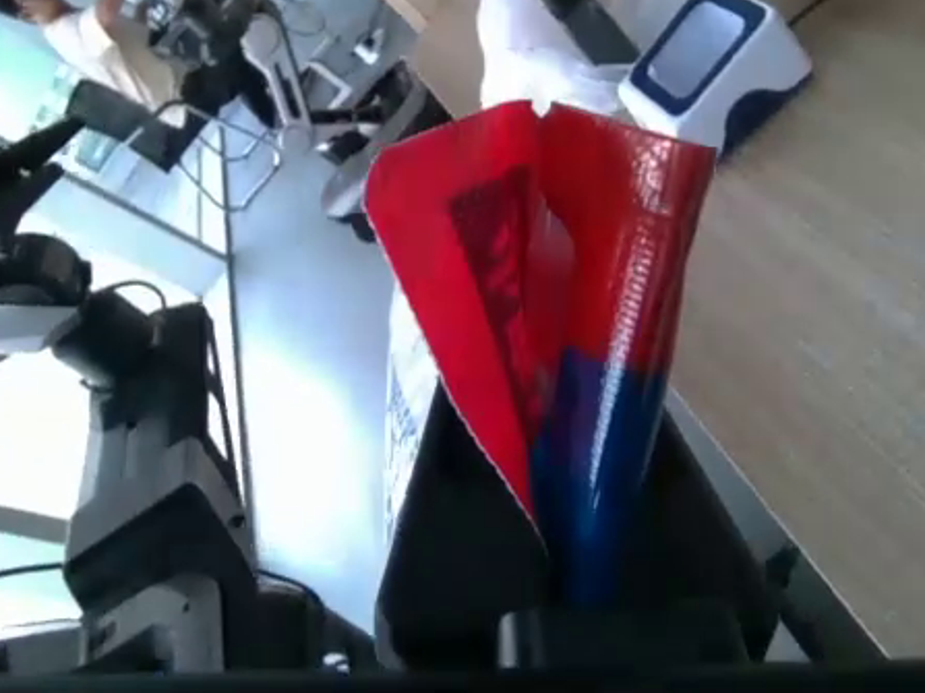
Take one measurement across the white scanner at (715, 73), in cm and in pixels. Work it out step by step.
Physical span ≈ 10.4 cm
Endpoints: (662, 31), (769, 116)
Span in pixels = √((769 - 662)² + (116 - 31)²) = 137 px
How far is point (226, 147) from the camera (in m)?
3.953
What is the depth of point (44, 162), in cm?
57.6
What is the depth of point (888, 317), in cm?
37.6
